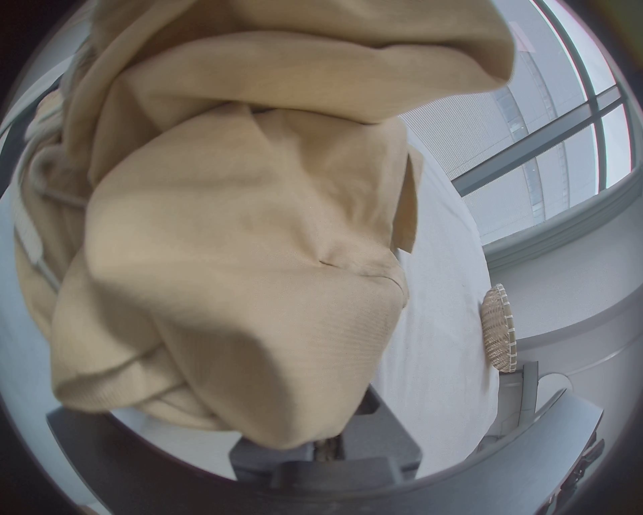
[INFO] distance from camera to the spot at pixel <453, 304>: 0.270 m
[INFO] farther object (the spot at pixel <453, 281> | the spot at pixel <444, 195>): the spot at pixel <444, 195>
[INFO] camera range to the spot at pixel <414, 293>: 0.200 m
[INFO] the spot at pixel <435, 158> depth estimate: 1.007 m
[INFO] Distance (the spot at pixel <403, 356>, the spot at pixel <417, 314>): 0.059 m
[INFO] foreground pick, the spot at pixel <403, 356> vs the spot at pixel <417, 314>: the spot at pixel <403, 356>
